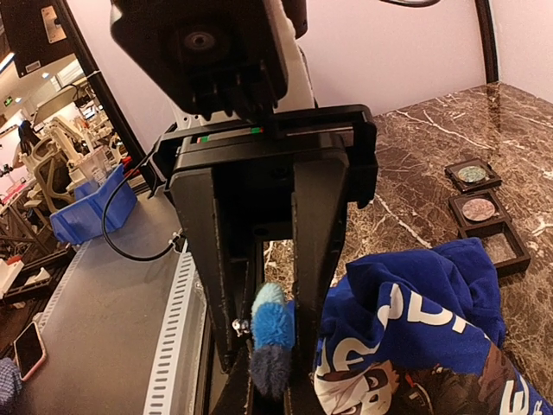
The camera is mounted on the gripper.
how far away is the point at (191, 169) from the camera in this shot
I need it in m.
0.119 meters
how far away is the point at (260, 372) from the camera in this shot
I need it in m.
0.069 meters
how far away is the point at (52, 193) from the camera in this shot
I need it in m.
2.166 meters
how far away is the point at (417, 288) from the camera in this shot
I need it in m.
0.180 meters
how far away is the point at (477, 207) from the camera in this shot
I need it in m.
0.312 meters
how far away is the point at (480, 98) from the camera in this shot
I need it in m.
0.551 meters
